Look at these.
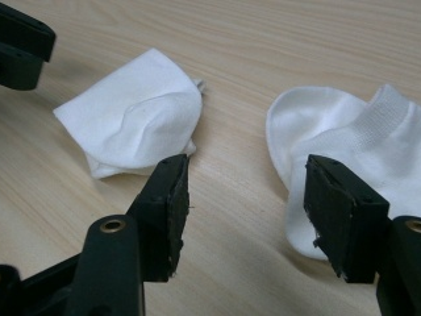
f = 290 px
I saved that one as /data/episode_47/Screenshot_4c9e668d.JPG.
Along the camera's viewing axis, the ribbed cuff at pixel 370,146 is 13.6 centimeters out.
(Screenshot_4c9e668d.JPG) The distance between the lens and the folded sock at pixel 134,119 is 16.8 centimeters.
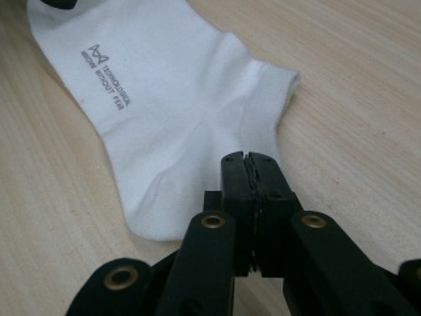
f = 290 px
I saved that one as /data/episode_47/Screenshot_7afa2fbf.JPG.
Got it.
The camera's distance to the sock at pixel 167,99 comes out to 12.4 centimeters.
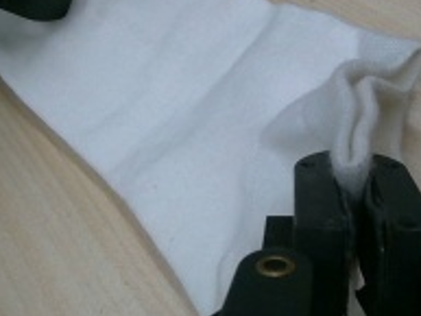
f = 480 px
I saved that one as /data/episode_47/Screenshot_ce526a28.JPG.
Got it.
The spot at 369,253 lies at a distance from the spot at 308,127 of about 4.4 centimeters.
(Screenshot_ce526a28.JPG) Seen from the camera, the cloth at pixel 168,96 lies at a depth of 16.5 centimeters.
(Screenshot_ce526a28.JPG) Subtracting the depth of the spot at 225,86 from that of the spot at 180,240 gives -3.0 centimeters.
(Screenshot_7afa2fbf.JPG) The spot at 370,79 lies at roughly 13.1 centimeters from the camera.
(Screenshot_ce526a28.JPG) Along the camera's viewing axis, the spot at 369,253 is 7.8 centimeters out.
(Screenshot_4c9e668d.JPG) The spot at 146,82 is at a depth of 19.1 centimeters.
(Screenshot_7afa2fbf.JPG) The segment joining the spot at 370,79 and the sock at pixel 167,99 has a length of 9.4 centimeters.
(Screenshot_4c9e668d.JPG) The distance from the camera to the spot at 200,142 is 17.9 centimeters.
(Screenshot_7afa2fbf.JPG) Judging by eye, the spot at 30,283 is 11.2 centimeters from the camera.
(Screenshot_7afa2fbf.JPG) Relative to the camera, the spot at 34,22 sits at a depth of 16.6 centimeters.
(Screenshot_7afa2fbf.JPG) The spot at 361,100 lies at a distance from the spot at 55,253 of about 14.5 centimeters.
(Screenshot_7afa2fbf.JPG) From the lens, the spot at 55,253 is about 11.5 centimeters away.
